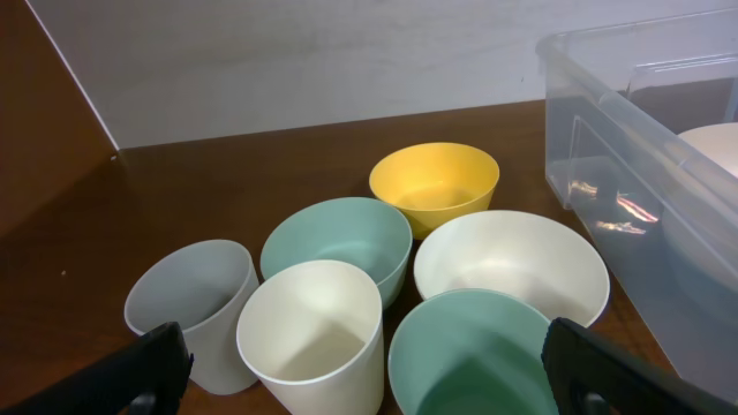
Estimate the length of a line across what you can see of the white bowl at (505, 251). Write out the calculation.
Real size: about 11.9 cm
Edges: (421, 246), (608, 278)
Size in the image = sqrt((608 - 421)^2 + (278 - 246)^2) = 190 px
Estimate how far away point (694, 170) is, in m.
0.159
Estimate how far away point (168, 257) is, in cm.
24.5
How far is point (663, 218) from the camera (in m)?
0.199
